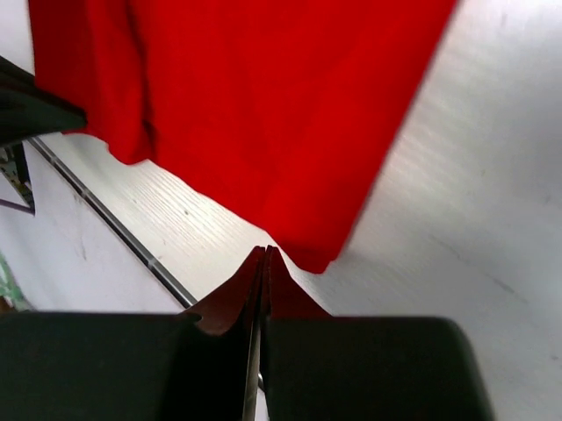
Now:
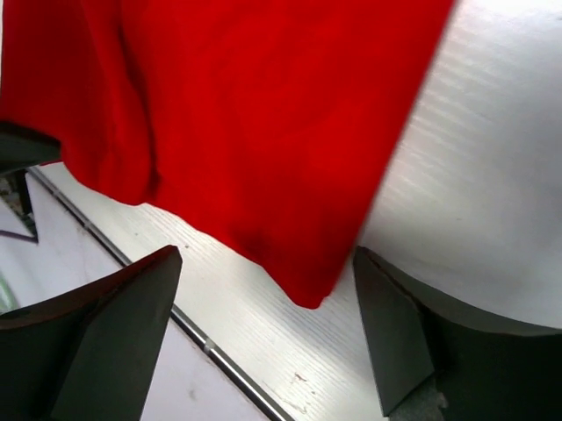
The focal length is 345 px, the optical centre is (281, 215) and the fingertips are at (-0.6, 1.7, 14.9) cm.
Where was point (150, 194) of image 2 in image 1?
[150, 153]
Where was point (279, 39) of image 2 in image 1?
out of view
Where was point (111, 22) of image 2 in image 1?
out of view
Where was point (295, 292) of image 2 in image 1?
[299, 258]
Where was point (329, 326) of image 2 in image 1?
[333, 296]
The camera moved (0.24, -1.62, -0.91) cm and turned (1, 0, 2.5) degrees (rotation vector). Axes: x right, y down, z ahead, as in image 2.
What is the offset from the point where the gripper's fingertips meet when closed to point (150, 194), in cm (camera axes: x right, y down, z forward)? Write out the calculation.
Match in image 1: (150, 153)
Lens distortion: small
Without the rotation = (150, 153) rotated by (-1, 0, -2.5) degrees = (148, 165)
Parallax in y = 165 - 194 = -29 px
Pixels from centre = 165 - 215 = -50 px
Depth = (focal length * move down - pixels from centre * move ahead) / parallax = (345 * (-1.62) - (-50) * (-0.91)) / (-29) = (-558.9 - 45.5) / (-29) = -604.4 / (-29) = 20.8 cm
Right of the camera = (x - centre x) * depth / focal length = (150 - 281) * 20.8 / 345 = -7.9 cm
Down from the camera = (y - centre y) * depth / focal length = (194 - 215) * 20.8 / 345 = -1.3 cm
Offset = (right, down, depth) - fingertips = (-7.9, -1.3, 20.8) - (-0.6, 1.7, 14.9) = (-7.3, -3.0, 5.9) cm
Would closing now pinch that exact spot? no
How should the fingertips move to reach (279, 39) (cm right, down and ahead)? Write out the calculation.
Match in image 1: out of view, so can't triangulate
Depth ≈ 13.2 cm
Right of the camera = (x - centre x) * depth / focal length = (279 - 281) * 13.2 / 345 = -0.1 cm
Down from the camera = (y - centre y) * depth / focal length = (39 - 215) * 13.2 / 345 = -6.7 cm
Offset = (right, down, depth) - fingertips = (-0.1, -6.7, 13.2) - (-0.6, 1.7, 14.9) = (0.5, -8.4, -1.7) cm
Would closing now pinch that exact spot? no
